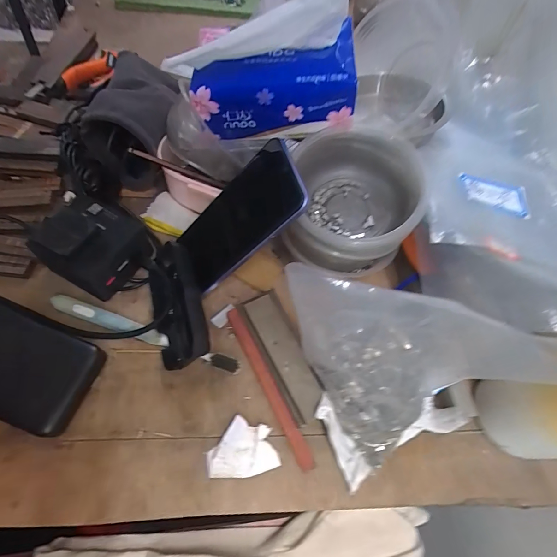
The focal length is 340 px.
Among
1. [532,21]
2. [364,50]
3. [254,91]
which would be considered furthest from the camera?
[364,50]

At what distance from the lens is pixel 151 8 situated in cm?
57.6

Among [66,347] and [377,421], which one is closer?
[377,421]

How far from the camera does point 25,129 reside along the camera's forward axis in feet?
1.26

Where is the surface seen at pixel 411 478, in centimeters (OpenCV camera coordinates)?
(10.7, 16.2, 28.0)

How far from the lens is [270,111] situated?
290 mm

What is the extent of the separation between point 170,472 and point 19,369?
14.6 centimetres

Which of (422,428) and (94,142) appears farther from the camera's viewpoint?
(94,142)

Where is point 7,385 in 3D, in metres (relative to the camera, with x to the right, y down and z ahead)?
(-0.213, 0.083, 0.263)

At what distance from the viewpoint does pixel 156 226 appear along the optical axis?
36.0 cm

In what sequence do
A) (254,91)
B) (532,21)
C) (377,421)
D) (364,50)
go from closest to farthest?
(377,421)
(254,91)
(532,21)
(364,50)

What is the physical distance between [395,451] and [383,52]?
0.41 m

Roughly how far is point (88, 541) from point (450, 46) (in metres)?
0.58

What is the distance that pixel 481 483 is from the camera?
28.3cm

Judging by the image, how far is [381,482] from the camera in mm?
274

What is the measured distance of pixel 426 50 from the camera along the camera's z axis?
0.36 m

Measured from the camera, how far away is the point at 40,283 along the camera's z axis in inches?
12.75

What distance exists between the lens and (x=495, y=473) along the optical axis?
0.944 ft

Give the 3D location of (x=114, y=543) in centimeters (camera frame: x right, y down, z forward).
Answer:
(-12.8, 20.6, 26.5)

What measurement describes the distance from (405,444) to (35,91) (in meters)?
0.58

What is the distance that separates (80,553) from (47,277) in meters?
0.23

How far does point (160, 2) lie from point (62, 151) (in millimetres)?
414

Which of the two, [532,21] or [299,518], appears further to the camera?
[532,21]
